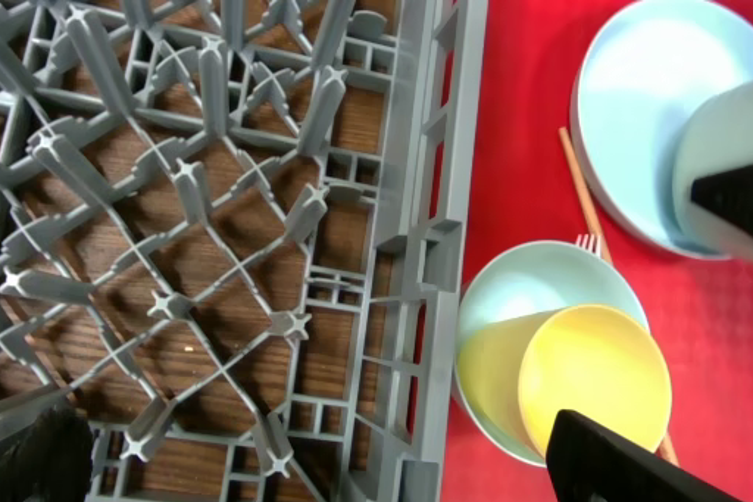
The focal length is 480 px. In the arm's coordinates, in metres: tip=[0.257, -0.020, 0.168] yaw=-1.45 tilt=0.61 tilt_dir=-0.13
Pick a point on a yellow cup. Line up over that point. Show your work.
Yellow cup: at (572, 358)
Going straight down, the gripper lands at: (264, 368)
Offset right in the image ~ 0.163 m
Offset up in the image ~ 0.007 m
Image right, in the arm's axes = (cos(yaw), sin(yaw)) = (cos(-1.45), sin(-1.45)) = (0.121, -0.993)
Image up, in the arm's axes = (-sin(yaw), cos(yaw)) = (0.993, 0.121)
Move = offset right * image right + offset up * image up = 0.163 * (0.121, -0.993) + 0.007 * (0.993, 0.121) = (0.027, -0.161) m
Goal = tip + move = (0.257, -0.020) + (0.027, -0.161) = (0.284, -0.181) m
Distance to move = sqrt(0.027**2 + (-0.161)**2) = 0.163 m
Lined up already (within 0.02 m)? 0.163 >= 0.02, so no
